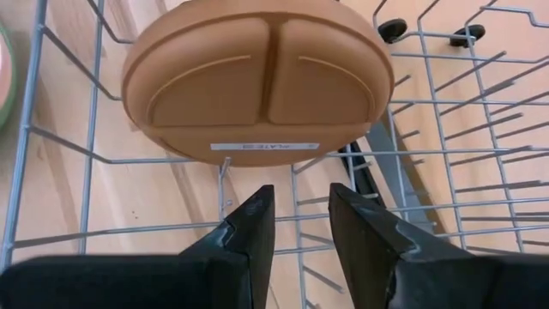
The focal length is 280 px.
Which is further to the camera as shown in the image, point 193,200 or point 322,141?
point 193,200

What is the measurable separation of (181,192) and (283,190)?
11.7cm

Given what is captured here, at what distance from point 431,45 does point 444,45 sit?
23 mm

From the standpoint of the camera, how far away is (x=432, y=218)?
35.6 cm

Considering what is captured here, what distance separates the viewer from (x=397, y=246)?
0.203 ft

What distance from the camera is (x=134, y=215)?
0.302m

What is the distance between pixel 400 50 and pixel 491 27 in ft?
0.593

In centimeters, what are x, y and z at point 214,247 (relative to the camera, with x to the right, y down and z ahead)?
(-1.3, 2.1, 6.2)

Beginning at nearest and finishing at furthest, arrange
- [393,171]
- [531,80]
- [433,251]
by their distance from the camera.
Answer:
[433,251] → [393,171] → [531,80]

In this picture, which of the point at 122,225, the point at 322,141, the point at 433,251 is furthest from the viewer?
the point at 122,225

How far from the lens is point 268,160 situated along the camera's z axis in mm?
235

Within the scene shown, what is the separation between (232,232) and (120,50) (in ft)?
1.172

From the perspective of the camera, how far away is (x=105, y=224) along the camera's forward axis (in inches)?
11.63

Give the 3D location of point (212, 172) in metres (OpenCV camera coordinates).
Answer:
(-0.072, 0.023, 0.326)

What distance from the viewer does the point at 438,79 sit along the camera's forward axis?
0.407 meters

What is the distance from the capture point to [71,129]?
311mm

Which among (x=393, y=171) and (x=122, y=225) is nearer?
(x=122, y=225)

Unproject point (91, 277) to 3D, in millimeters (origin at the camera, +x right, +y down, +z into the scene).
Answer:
(-24, 16, 36)

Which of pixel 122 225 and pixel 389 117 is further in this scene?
pixel 389 117

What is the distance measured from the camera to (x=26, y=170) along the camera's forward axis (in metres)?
0.294

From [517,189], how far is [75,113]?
57.6 cm

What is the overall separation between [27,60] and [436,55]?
1.736ft

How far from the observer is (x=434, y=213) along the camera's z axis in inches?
14.07
